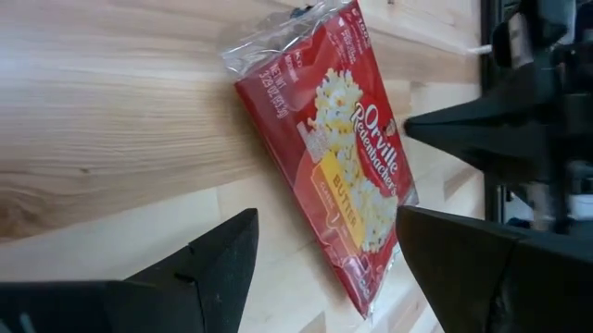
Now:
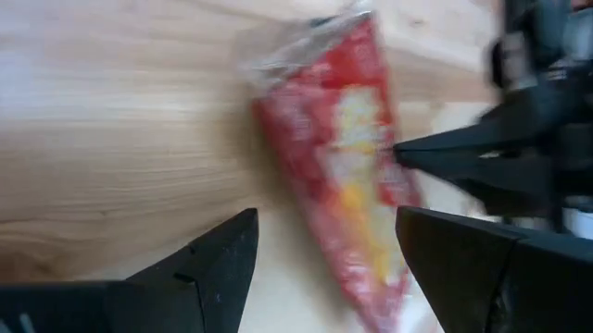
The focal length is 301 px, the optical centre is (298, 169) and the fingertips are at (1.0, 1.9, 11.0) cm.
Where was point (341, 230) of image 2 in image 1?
[323, 198]
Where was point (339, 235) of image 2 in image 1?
[322, 202]
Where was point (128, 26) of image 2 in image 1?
out of view
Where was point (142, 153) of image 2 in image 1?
[125, 116]
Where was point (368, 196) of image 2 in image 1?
[352, 170]
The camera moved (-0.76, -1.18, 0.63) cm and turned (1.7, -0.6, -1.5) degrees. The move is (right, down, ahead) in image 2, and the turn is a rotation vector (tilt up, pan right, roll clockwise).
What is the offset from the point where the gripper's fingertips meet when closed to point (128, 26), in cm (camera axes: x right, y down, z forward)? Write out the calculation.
Match in image 1: out of view, so can't triangulate
Estimated depth ≈ 9.4 cm
Right of the camera = (x - centre x) × depth / focal length = (128 - 298) × 9.4 / 301 = -5.3 cm
Down from the camera = (y - centre y) × depth / focal length = (26 - 169) × 9.4 / 301 = -4.5 cm
From the fingertips = (right, down, depth) - fingertips = (-5.3, -4.5, 9.4) - (1.0, 1.9, 11.0) = (-6.3, -6.4, -1.6) cm
If I closed now, would that point be between the fingertips? no
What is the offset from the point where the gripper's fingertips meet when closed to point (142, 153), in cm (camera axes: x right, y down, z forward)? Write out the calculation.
Match in image 1: (125, 116)
Lens distortion: small
With the camera's turn undone = (125, 116) rotated by (-1.7, 0.6, 1.5) degrees = (131, 121)
Disparity in y = 121 - 153 = -32 px
Pixels from centre = 121 - 169 = -48 px
Depth = (focal length × move down - pixels from centre × move ahead) / disparity = (301 × (-1.18) - (-48) × 0.63) / (-32) = (-355.18 - (-30.24)) / (-32) = -324.94 / (-32) = 10.2 cm
Right of the camera = (x - centre x) × depth / focal length = (142 - 298) × 10.2 / 301 = -5.3 cm
Down from the camera = (y - centre y) × depth / focal length = (153 - 169) × 10.2 / 301 = -0.5 cm
From the fingertips = (right, down, depth) - fingertips = (-5.3, -0.5, 10.2) - (1.0, 1.9, 11.0) = (-6.3, -2.4, -0.8) cm
If I closed now, would that point be between the fingertips? no
